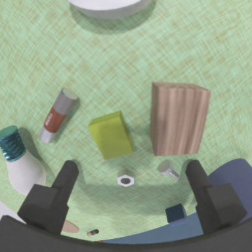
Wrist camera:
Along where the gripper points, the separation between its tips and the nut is 5mm.
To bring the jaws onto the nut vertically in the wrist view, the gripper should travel 21mm down.
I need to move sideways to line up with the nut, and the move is 7mm left.
